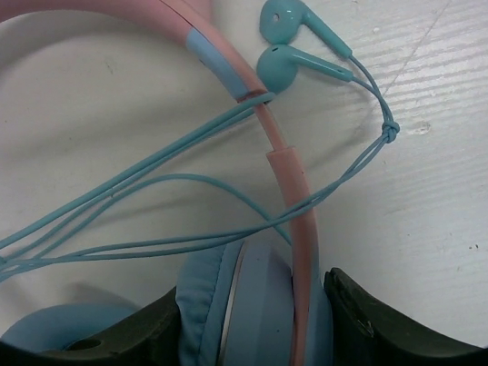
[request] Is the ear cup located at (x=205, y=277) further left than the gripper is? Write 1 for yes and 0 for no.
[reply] 1
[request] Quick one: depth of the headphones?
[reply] 9.3 centimeters.
